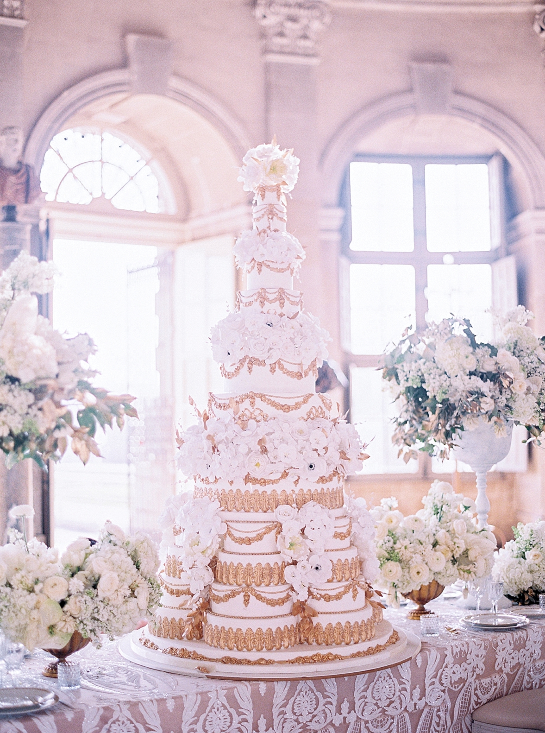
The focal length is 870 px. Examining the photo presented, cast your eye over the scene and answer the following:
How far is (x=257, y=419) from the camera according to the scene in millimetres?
3912

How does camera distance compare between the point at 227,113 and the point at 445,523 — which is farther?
the point at 227,113

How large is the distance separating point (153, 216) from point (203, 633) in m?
6.06

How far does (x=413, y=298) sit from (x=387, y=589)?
5.67 meters

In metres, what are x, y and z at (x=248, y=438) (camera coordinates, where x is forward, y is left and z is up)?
(3.81, 0.11, -0.31)

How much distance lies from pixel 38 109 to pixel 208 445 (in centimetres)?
482

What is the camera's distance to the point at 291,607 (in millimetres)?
3749

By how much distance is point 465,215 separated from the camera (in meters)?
9.91

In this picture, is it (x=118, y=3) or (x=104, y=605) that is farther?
(x=118, y=3)

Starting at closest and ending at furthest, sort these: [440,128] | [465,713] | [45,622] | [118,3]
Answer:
1. [45,622]
2. [465,713]
3. [118,3]
4. [440,128]

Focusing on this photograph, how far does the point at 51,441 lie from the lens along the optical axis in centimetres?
313

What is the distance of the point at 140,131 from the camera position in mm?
9024

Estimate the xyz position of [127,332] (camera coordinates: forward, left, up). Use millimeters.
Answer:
(9608, 1606, 377)

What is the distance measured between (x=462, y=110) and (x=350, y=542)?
6.08 meters

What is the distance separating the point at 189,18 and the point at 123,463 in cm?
1341

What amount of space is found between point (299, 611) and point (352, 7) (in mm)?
6812

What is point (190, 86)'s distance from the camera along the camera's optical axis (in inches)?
319

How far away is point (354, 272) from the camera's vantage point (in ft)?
31.5

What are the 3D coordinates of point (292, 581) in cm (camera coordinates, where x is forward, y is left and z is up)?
(372, -9, -92)

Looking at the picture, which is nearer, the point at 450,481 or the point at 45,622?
the point at 45,622

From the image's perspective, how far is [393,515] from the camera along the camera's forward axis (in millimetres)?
4567

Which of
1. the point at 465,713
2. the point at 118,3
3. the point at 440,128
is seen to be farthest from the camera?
the point at 440,128

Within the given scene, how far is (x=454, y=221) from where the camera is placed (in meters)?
9.92
